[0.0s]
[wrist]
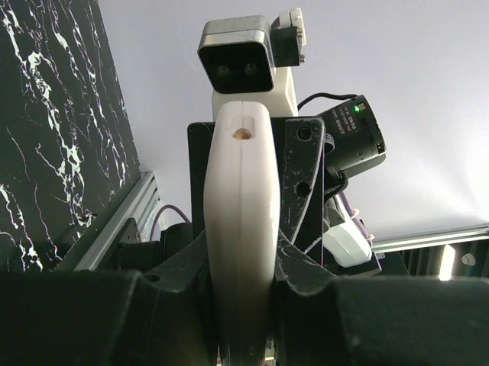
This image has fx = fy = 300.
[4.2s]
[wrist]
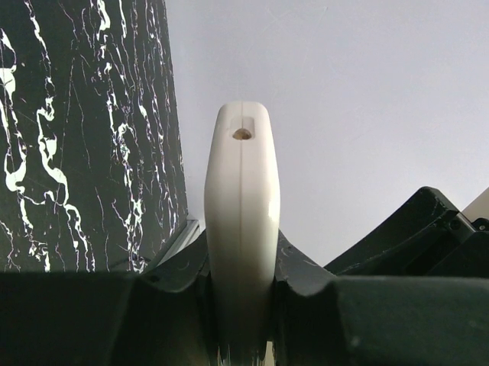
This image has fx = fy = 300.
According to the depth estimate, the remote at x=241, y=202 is 7cm from the camera.
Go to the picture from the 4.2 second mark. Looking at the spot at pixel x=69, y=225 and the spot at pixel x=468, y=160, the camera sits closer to the spot at pixel x=69, y=225.
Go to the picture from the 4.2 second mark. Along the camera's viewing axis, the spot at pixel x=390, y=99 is 66cm out.
